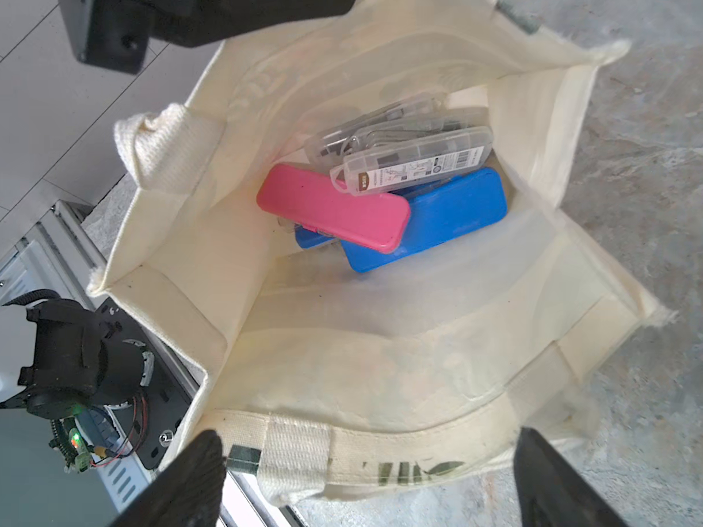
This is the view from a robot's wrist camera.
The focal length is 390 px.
Q: When the pink case at column 331, row 205 is moved to the blue case at column 448, row 217, does it go right or left in the photo?
1) right
2) left
A: 1
Q: i'm wondering: would 300 millimetres forward leave the fingertips short of the pink case at column 331, row 205?
1) Yes
2) No
A: 2
Q: So in this frame, is the gripper off to the left or the right of the canvas bag at column 394, row 348?
1) left
2) right
A: 1
